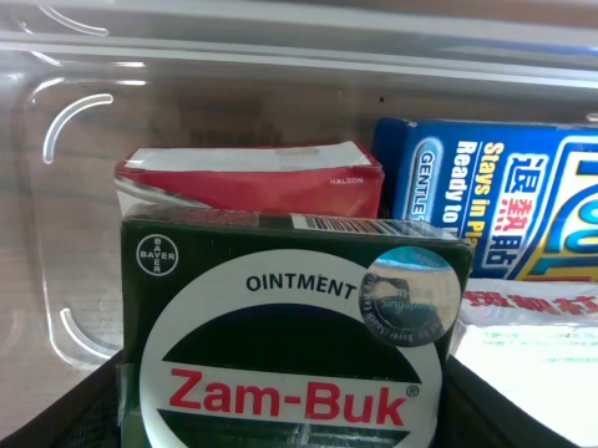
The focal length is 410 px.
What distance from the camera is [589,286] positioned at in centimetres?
13.7

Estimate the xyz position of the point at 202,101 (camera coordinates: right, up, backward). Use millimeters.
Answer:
(-32, 40, -131)

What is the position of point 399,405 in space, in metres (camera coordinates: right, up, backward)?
(0.018, -0.033, -0.075)

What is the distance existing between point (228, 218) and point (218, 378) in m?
0.029

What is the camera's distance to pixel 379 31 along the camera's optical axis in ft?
0.444

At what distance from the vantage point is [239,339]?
0.230 feet

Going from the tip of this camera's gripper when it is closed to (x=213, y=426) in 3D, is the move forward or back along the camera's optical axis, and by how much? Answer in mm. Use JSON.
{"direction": "back", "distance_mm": 22}

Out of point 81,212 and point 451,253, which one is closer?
point 451,253

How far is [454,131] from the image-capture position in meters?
0.117

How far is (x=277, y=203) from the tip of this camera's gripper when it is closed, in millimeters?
41

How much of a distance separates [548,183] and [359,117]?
0.204 ft

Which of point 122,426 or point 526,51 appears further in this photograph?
point 526,51

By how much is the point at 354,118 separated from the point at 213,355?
10.0 cm

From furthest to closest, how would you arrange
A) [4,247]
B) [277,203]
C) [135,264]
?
[4,247], [277,203], [135,264]

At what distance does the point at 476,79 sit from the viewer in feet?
0.483

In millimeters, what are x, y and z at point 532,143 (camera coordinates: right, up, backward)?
(68, 24, -123)

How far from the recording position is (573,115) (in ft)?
0.525

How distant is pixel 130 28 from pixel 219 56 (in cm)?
2.8

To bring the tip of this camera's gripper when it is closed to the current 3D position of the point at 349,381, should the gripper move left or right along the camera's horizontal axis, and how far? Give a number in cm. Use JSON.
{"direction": "right", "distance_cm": 1.7}

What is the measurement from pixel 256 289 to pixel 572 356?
10.0 cm

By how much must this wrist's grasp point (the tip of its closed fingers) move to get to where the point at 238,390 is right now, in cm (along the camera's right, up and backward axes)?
(-0.3, 0.4, 2.3)

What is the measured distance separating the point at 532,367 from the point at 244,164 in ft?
0.319

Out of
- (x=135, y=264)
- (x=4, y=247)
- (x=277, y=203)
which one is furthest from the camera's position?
(x=4, y=247)

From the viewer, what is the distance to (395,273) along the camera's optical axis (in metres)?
0.070

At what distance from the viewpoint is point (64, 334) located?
14.7 centimetres

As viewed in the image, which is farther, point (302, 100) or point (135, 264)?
point (302, 100)

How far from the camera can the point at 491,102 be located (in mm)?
151
